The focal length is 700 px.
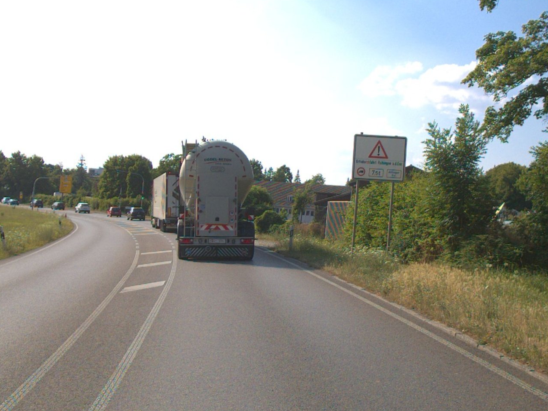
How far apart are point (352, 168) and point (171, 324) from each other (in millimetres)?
11152

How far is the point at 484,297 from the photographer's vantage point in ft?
33.4

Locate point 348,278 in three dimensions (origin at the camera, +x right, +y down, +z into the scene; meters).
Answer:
(1.77, 1.67, 16.66)

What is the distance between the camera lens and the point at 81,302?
11.8 m

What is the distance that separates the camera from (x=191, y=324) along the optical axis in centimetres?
972

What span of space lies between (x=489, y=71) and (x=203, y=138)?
12.1 metres

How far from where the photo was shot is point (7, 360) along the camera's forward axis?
717 centimetres

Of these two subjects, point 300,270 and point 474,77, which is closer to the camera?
point 300,270

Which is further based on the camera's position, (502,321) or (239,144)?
(239,144)

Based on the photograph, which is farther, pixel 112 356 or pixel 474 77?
pixel 474 77

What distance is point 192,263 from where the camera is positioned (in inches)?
852

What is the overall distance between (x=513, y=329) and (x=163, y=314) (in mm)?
5137

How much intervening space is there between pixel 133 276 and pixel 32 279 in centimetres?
231

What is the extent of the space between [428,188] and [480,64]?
29.3 feet

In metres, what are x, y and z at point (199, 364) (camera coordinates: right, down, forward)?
(-0.76, 1.56, 7.12)

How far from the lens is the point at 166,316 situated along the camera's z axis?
10344 millimetres

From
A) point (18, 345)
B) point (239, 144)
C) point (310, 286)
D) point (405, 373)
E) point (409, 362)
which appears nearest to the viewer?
point (405, 373)

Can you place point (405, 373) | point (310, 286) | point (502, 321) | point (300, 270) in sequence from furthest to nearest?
point (300, 270) → point (310, 286) → point (502, 321) → point (405, 373)

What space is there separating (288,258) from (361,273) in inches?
283

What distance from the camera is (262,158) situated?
23.0 m

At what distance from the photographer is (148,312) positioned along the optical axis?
10.8 meters

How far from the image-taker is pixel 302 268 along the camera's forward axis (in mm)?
19835

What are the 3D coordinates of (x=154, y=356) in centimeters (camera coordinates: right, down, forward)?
(-130, 156, 750)
